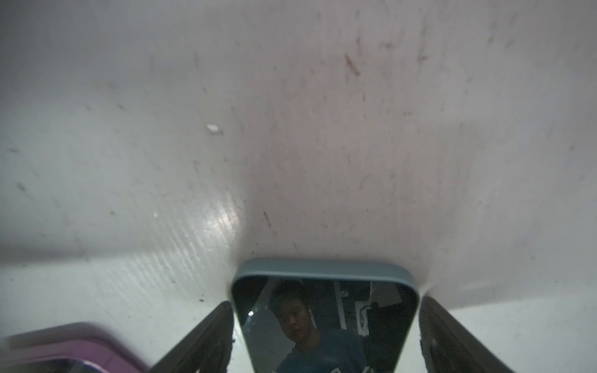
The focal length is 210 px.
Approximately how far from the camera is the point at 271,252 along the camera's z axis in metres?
0.081

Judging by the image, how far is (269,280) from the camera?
80 millimetres

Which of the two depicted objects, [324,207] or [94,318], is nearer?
[324,207]

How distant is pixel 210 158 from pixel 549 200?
4.22 inches

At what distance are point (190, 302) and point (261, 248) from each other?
48 mm

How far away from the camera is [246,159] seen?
0.209 ft

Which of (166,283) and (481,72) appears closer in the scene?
(481,72)

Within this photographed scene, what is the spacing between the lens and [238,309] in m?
0.088

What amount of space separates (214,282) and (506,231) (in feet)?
0.370

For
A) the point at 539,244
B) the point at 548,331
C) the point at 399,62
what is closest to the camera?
the point at 399,62

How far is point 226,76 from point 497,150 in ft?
0.254

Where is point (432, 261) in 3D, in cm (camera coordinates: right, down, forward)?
(4.4, 2.4, 8.0)

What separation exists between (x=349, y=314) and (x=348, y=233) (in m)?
0.034

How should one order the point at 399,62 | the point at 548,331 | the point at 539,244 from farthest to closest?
the point at 548,331 → the point at 539,244 → the point at 399,62

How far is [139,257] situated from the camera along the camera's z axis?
0.271 feet

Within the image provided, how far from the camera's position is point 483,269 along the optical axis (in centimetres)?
8.1

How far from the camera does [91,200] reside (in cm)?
7.2

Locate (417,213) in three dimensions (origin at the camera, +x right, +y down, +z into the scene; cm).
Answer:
(3.3, 0.6, 7.1)

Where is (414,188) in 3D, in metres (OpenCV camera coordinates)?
(0.031, -0.002, 0.066)

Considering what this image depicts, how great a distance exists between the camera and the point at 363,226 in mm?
74

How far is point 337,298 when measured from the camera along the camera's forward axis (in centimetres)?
8.2

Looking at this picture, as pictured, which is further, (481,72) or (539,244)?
(539,244)

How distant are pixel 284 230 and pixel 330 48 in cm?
5.4
